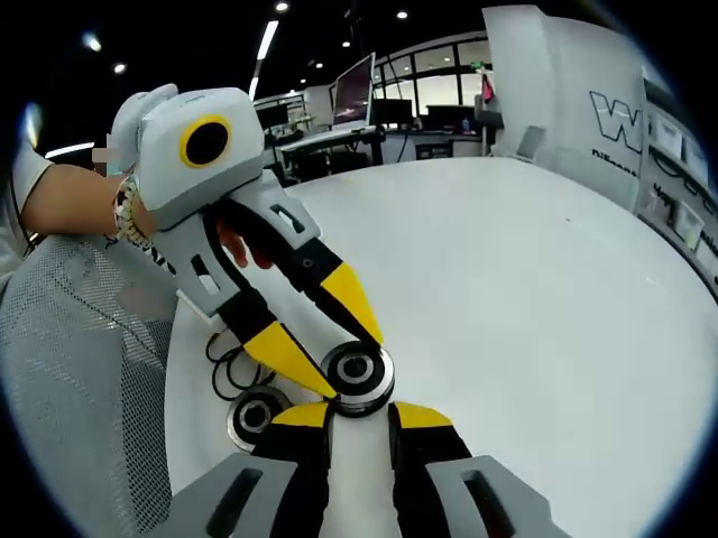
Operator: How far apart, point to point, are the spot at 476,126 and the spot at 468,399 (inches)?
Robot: 99.2 inches
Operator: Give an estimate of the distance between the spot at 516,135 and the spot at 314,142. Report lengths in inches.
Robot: 77.5 inches
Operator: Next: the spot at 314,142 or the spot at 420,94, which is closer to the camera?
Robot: The spot at 314,142
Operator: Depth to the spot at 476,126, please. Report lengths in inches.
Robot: 68.2 inches
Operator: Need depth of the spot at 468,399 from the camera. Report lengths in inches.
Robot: 4.7 inches
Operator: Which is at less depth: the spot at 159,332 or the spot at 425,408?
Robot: The spot at 425,408
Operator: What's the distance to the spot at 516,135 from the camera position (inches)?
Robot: 56.2 inches
